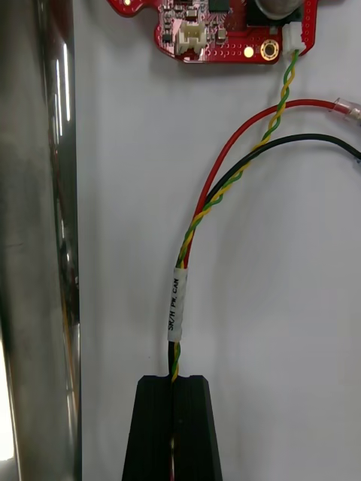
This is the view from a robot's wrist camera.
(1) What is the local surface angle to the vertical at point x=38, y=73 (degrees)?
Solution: 22°
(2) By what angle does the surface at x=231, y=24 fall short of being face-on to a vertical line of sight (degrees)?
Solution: 8°
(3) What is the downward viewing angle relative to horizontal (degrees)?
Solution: 78°
